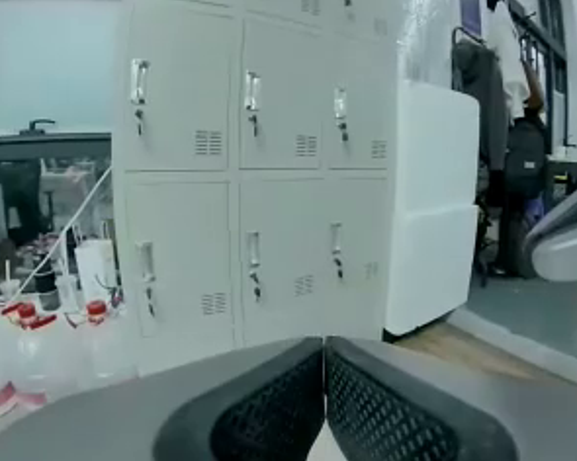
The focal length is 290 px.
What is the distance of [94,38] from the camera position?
1.118m

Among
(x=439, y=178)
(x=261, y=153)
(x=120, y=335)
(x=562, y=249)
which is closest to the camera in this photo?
(x=562, y=249)

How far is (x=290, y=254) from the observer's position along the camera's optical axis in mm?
942

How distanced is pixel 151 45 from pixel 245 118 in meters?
0.311

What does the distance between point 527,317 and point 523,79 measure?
128.5 cm

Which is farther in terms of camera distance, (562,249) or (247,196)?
(247,196)

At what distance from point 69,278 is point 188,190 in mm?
788

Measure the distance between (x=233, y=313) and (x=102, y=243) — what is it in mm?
664

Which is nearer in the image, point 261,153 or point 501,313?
point 261,153

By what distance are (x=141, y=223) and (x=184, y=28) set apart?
1.706ft

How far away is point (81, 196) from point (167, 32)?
1.052 meters

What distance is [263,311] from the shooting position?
94.7cm

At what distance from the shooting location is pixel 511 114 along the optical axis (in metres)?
1.301

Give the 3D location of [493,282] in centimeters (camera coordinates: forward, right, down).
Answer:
(158.1, 125.8, 35.2)

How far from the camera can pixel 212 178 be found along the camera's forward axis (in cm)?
78.4

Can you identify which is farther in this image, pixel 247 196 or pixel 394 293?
pixel 394 293

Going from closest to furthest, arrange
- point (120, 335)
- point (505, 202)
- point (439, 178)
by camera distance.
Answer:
point (120, 335) < point (439, 178) < point (505, 202)

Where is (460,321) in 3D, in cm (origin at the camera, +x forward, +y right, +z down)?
(132.5, 85.0, 47.9)

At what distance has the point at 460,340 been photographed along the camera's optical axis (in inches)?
47.97

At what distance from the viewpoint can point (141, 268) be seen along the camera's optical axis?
2.490 ft

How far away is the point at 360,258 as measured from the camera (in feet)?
3.527

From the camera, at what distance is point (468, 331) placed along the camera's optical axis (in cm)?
127.5

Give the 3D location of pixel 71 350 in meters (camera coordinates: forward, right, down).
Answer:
(0.897, -0.749, 0.426)
